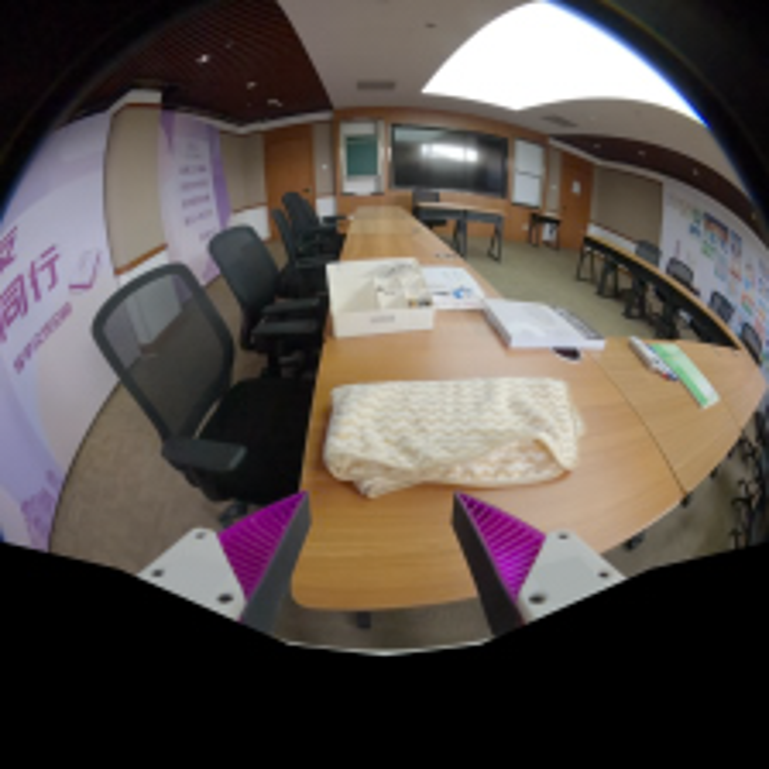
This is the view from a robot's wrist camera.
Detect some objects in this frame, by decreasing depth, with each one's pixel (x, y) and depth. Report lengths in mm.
- wooden door: [575, 173]; 4291 mm
- large black display screen: [420, 156]; 4198 mm
- wooden door: [290, 166]; 4135 mm
- black mesh office chair: [434, 221]; 3930 mm
- black mesh office chair: [310, 238]; 2194 mm
- black mesh office chair: [307, 272]; 1649 mm
- black mesh office chair: [286, 334]; 938 mm
- white book: [451, 286]; 772 mm
- black mesh office chair: [163, 334]; 664 mm
- white storage box: [365, 296]; 659 mm
- white book: [520, 324]; 618 mm
- cream folded blanket: [509, 430]; 367 mm

